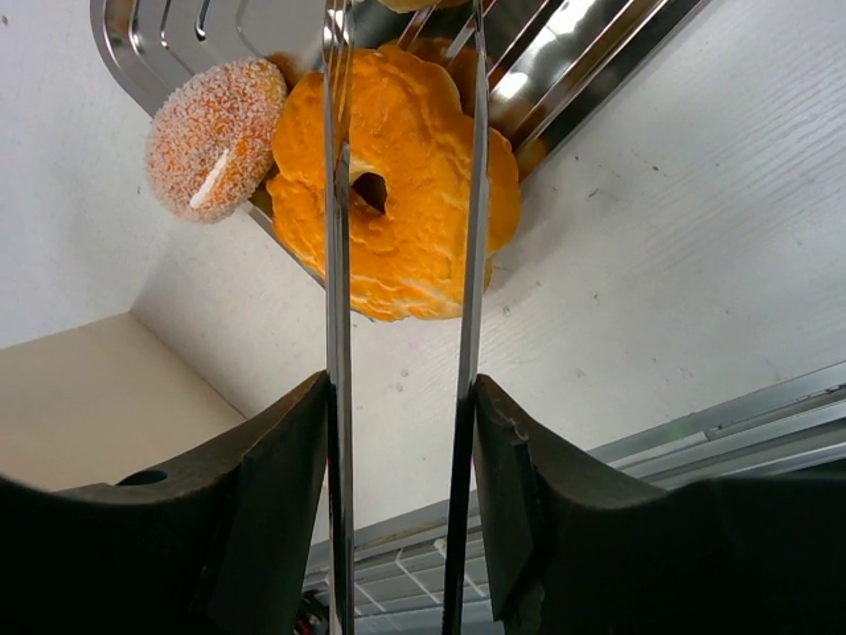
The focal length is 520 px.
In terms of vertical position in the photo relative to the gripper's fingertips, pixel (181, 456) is further down.
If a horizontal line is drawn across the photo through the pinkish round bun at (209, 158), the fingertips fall below it.
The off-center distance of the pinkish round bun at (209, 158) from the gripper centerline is 4.3 inches to the left.
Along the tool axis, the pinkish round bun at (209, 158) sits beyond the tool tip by 6.3 inches.
